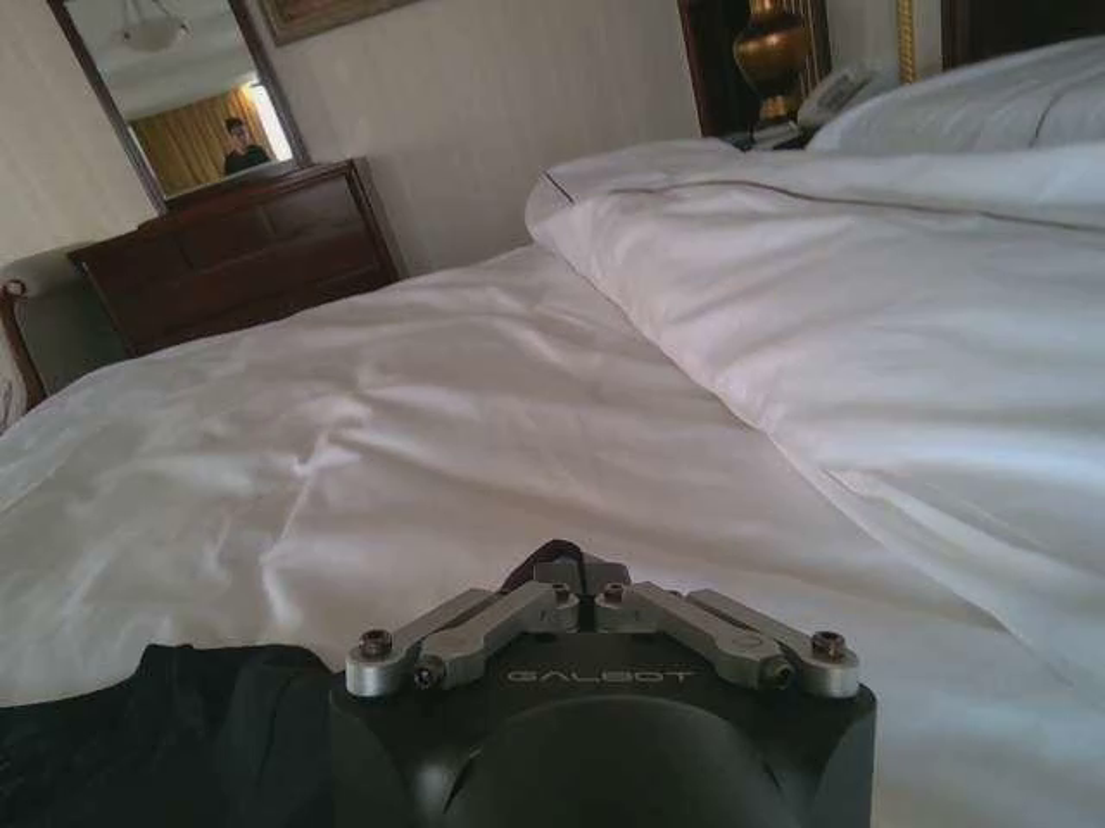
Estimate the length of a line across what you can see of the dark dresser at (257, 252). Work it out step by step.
Physical size ≈ 111.7 cm
Opposite edges: (104, 300), (375, 216)
Size in the image = √((375 − 104)² + (300 − 216)²) = 284 px
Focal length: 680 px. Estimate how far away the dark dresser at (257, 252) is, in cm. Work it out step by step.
Distance = focal length × physical size ÷ size in the image = 680 × 111.7 ÷ 284 = 267.5 cm
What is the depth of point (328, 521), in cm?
52.2
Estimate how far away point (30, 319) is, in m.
2.447
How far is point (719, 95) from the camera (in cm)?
302.7
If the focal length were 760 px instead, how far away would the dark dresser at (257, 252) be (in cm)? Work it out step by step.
Distance = focal length × physical size ÷ size in the image = 760 × 111.7 ÷ 284 = 298.9 cm
